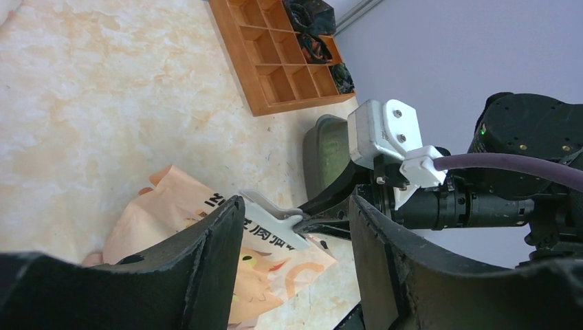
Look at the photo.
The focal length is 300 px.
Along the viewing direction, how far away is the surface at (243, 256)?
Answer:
37 cm
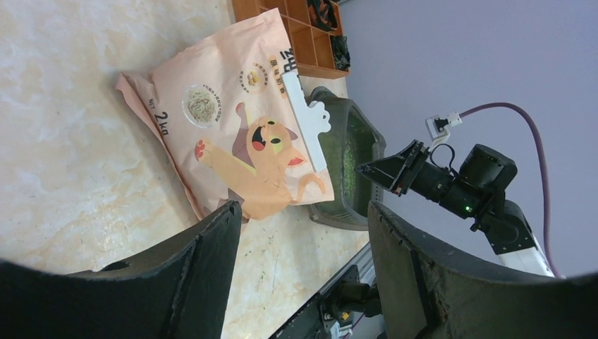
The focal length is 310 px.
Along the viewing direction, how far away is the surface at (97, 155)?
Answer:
31 cm
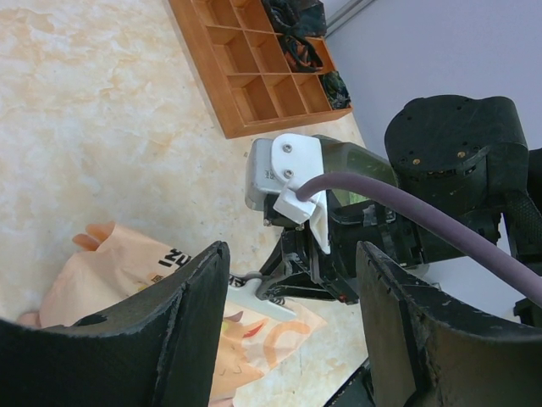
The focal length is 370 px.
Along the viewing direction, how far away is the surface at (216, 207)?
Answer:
54 cm
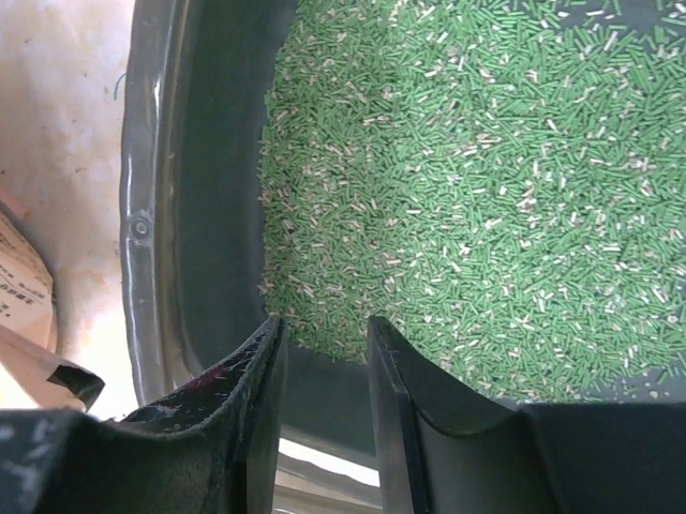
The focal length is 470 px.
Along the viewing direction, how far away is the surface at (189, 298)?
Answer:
18 cm
